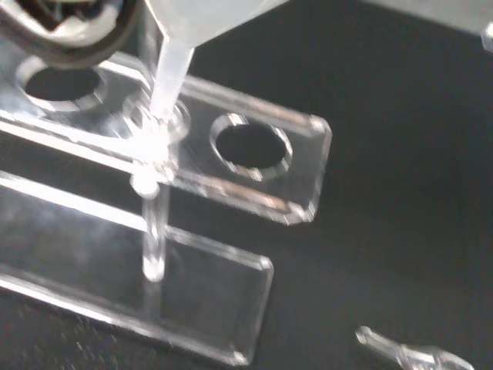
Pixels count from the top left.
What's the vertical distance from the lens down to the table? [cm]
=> Approximately 37.8 cm
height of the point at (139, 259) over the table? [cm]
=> Approximately 0.0 cm
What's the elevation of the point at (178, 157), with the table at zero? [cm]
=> Approximately 18.5 cm
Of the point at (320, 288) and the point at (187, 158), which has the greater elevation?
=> The point at (187, 158)
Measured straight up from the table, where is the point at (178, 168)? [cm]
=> Approximately 18.3 cm
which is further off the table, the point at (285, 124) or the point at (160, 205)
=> The point at (285, 124)
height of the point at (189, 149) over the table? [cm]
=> Approximately 18.6 cm
